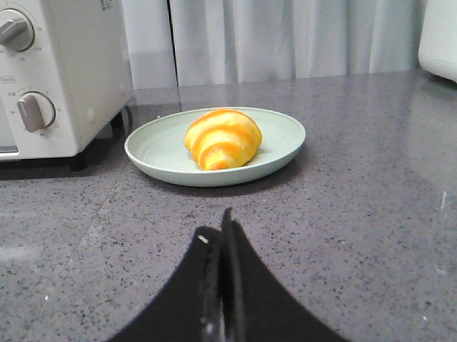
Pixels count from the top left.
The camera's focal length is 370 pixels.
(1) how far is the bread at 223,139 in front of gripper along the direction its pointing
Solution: 24.7 centimeters
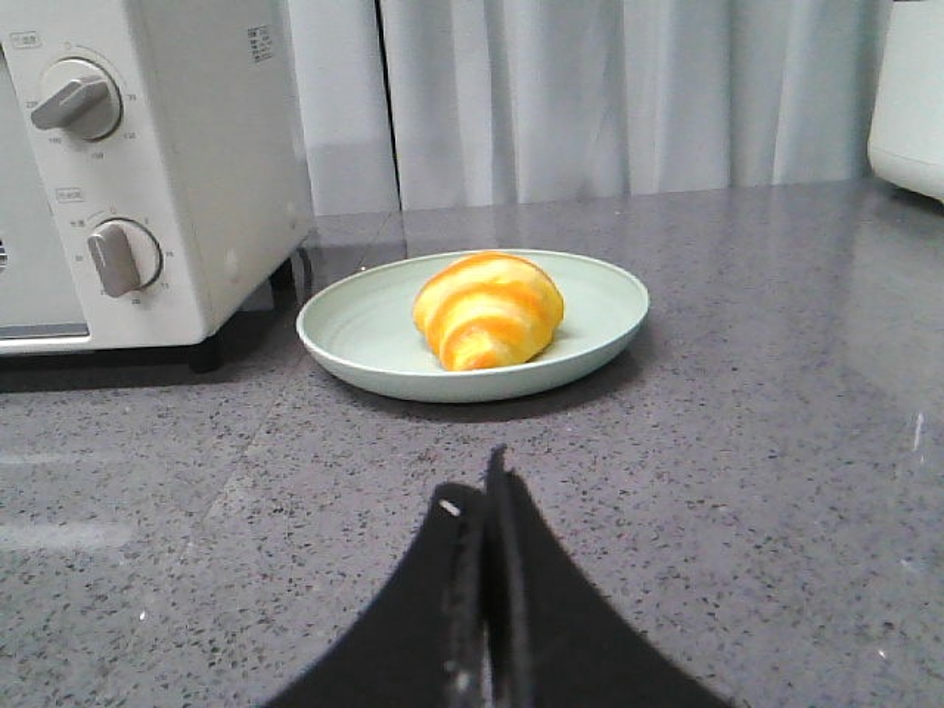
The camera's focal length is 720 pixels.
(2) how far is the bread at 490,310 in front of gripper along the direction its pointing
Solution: 24.9 centimeters
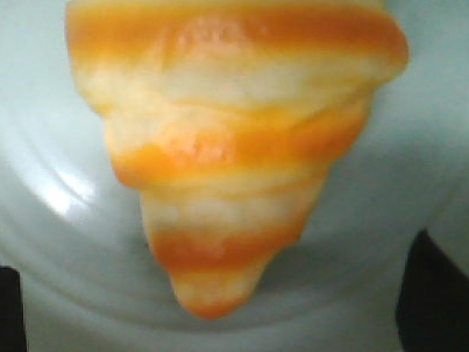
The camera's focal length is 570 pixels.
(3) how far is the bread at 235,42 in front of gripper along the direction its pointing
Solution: 2.1 centimeters
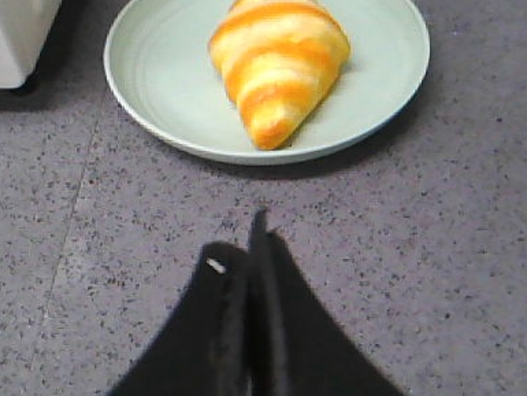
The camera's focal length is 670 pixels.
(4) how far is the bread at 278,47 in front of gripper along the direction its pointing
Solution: 26.7 centimeters
